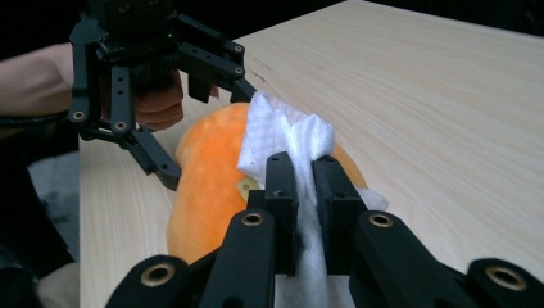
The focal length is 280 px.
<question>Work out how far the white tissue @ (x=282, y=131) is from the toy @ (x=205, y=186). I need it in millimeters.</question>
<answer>They're about 38 mm apart.</answer>
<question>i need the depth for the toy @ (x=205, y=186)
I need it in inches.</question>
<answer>4.4 in, roughly.</answer>
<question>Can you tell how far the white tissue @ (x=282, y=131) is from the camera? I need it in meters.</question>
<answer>About 0.115 m.</answer>
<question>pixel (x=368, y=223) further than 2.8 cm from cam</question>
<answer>yes</answer>
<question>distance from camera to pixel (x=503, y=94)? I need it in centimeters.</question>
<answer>It's about 30.2 cm away.</answer>
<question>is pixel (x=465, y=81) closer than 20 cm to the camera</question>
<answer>no</answer>
